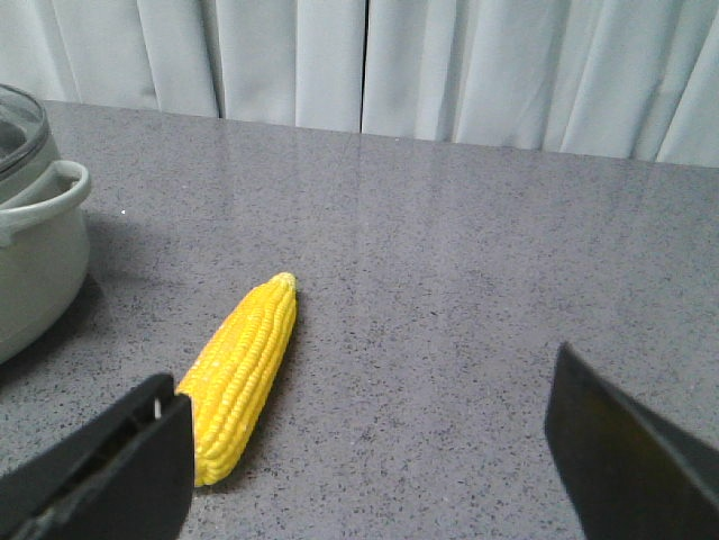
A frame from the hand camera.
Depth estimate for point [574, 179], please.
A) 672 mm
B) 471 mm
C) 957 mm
A)
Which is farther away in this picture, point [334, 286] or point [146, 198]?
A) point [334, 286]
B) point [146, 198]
B)
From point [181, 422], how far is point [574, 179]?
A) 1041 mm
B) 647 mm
B)
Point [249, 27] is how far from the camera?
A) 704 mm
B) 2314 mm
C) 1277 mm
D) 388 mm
A)
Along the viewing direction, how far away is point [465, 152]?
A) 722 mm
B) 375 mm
A)
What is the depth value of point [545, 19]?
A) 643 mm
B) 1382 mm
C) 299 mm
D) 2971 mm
A)
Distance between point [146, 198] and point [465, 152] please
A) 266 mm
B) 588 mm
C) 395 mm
C)
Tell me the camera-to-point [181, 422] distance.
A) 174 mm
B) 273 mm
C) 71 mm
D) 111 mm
D)
